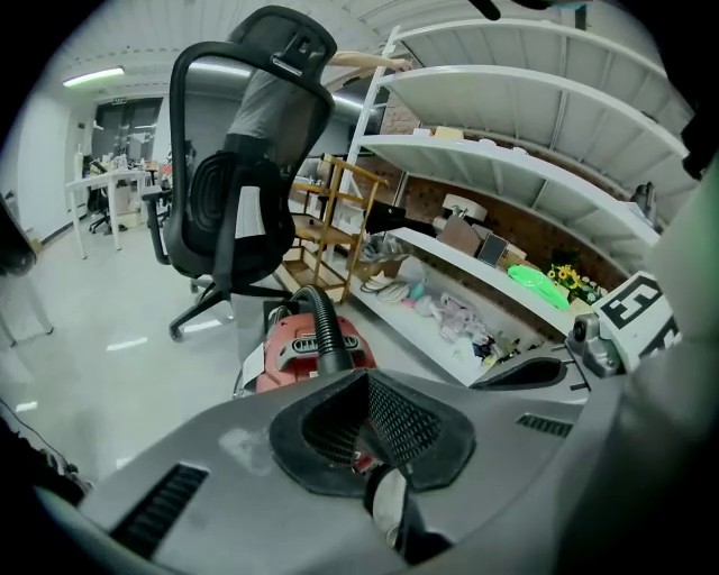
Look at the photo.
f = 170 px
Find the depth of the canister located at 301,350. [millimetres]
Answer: Approx. 227 millimetres
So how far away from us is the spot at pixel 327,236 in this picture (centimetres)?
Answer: Approx. 82.2 centimetres
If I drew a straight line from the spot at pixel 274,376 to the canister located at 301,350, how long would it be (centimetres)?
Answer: Approx. 6.2 centimetres
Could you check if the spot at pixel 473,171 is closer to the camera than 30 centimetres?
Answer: No
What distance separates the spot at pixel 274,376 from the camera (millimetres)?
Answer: Approx. 222 millimetres
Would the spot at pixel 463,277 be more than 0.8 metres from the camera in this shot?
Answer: Yes
